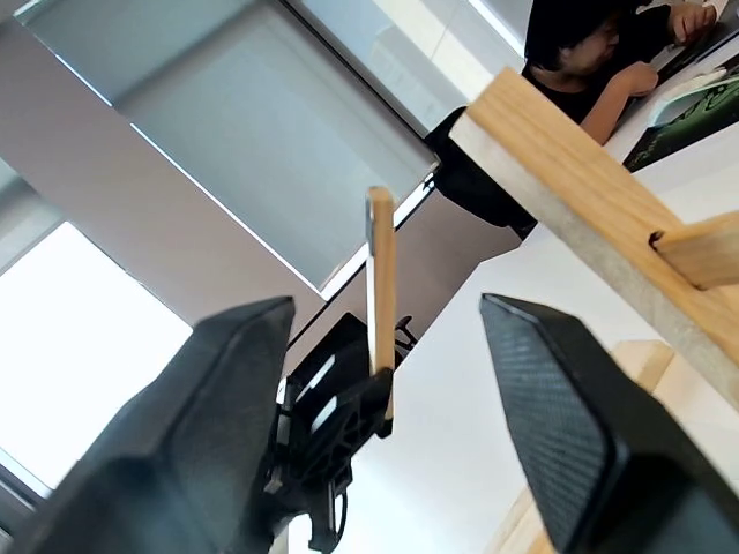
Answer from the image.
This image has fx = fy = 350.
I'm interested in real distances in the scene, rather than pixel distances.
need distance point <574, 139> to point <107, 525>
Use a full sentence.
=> The estimated distance from point <107, 525> to point <574, 139> is 17.9 cm.
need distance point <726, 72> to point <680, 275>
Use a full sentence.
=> The estimated distance from point <680, 275> to point <726, 72> is 70.0 cm.
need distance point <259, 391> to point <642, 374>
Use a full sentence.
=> The estimated distance from point <642, 374> to point <259, 391> is 29.8 cm.
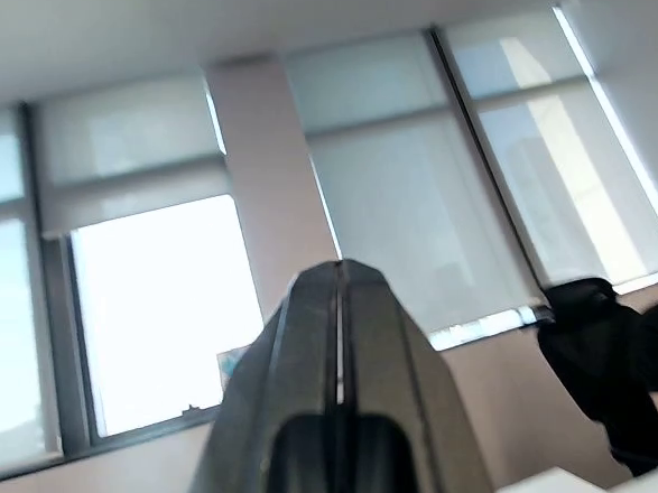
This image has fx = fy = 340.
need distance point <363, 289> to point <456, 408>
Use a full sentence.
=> The estimated distance from point <456, 408> to point <363, 289> is 2.7 cm.
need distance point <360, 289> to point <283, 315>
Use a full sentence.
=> The estimated distance from point <283, 315> to point <360, 289> is 1.7 cm.
